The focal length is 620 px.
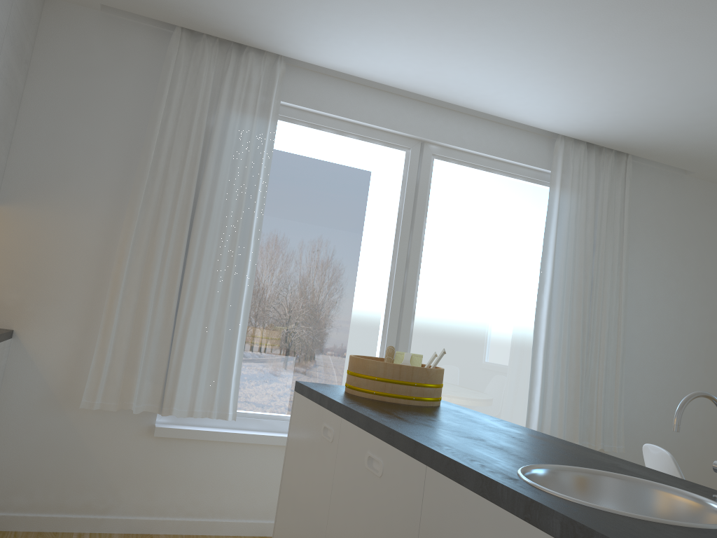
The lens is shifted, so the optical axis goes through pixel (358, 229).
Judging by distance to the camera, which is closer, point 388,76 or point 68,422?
point 68,422

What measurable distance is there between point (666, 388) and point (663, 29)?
2.83 metres

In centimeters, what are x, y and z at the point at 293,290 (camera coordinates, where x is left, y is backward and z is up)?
(39, -372, -36)

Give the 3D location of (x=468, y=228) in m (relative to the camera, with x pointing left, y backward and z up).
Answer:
(-0.74, -4.18, 0.01)

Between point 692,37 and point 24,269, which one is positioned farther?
point 24,269

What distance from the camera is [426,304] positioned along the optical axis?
4.02 meters

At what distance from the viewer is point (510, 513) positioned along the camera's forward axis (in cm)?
111

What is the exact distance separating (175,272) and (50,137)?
3.14 ft

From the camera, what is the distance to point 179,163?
3.41m

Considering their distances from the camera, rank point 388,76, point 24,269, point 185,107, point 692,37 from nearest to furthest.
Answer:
1. point 692,37
2. point 24,269
3. point 185,107
4. point 388,76

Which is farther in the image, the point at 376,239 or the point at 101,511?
the point at 376,239

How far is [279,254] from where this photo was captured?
3.71 metres

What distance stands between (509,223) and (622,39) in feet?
5.34

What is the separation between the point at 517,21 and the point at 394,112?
1209 mm

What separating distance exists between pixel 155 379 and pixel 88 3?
6.68 ft

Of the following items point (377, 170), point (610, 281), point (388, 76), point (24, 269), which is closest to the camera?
point (24, 269)

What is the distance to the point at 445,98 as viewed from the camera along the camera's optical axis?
394 cm

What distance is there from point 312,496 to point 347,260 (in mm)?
1905

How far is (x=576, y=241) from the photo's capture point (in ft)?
14.1

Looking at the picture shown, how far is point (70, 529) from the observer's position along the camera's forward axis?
10.2 feet

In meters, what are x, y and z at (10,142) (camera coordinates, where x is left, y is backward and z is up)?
(1.78, -3.18, 0.45)

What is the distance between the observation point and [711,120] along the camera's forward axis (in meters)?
3.71

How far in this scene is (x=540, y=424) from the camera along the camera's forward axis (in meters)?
4.01
